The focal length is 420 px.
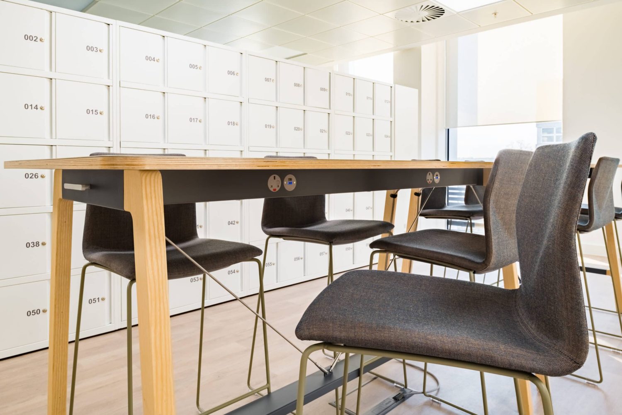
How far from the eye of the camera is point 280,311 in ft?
8.29

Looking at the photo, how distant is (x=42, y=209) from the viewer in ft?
6.73

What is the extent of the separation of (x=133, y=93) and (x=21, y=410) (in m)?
1.56

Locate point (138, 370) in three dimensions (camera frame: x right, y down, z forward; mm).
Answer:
(-730, 689, 1794)

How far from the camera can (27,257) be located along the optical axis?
202cm

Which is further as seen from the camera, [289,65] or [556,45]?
[556,45]

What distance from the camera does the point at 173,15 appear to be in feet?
15.0

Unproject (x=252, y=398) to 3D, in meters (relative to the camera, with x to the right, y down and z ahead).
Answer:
(-0.22, 0.70, 1.56)

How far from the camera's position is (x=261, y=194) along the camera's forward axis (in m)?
0.88

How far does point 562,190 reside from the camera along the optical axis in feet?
1.99

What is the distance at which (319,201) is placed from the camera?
2.04 metres

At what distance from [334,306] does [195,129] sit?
206cm

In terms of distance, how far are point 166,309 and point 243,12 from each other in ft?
13.8

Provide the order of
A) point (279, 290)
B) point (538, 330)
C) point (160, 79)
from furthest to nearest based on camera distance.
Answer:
point (279, 290) > point (160, 79) > point (538, 330)

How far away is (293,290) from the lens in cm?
299

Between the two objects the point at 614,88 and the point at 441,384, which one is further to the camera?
the point at 614,88

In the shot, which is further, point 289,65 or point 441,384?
point 289,65

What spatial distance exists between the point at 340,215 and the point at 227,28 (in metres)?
2.81

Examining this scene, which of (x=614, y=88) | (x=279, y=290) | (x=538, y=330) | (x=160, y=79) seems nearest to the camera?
(x=538, y=330)

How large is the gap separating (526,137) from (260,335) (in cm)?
382

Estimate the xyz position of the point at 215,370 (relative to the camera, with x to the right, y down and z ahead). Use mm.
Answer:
(-404, 684, 1785)

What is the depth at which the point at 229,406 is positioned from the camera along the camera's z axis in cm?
151

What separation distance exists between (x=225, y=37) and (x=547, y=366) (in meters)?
5.34
